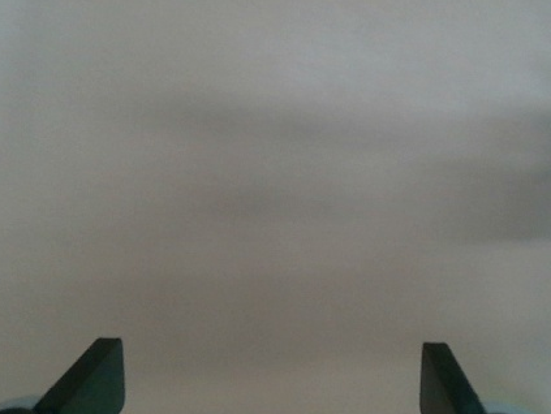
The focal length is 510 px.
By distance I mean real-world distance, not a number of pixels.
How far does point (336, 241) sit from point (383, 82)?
212mm

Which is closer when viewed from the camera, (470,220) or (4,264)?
(4,264)

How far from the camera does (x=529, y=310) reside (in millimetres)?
859

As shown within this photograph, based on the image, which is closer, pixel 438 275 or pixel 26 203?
pixel 26 203

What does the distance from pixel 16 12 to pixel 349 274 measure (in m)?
0.483

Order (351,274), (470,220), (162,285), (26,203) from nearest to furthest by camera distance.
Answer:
(26,203) → (162,285) → (351,274) → (470,220)

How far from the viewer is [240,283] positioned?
24.53 inches

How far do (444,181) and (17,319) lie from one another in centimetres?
55.3

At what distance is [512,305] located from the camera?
837 millimetres

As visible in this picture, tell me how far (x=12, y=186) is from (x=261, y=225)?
0.266 meters

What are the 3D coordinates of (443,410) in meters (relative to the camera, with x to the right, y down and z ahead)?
(0.042, 0.051, 0.126)

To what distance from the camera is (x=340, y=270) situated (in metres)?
0.675

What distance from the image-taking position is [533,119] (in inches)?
29.15

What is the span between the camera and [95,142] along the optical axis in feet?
1.692

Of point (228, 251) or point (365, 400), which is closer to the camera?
point (228, 251)

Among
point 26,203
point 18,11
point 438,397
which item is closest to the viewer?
point 438,397

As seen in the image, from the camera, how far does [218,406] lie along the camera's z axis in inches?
25.99

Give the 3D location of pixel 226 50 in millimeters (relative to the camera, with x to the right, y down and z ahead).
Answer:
(-53, -169, 537)

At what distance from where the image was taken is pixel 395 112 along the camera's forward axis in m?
0.640

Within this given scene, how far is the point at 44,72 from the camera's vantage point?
0.481 m

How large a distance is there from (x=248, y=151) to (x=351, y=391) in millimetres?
396

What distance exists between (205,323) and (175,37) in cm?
33.1

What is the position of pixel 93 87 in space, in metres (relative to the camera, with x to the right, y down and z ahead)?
(-0.179, -0.118, 0.500)
